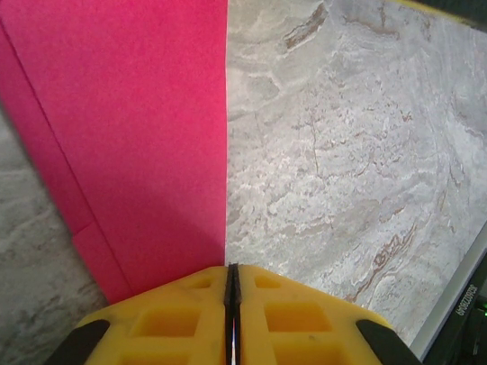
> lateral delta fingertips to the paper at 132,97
2 cm left, roughly.
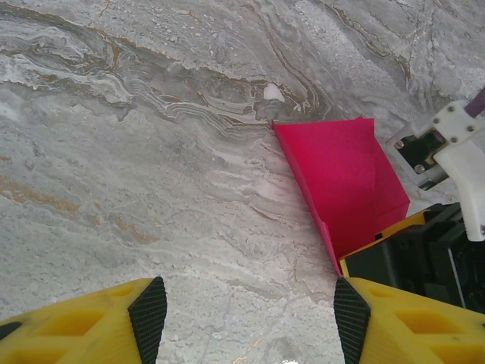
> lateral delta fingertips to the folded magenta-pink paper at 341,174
8 cm right, roughly.
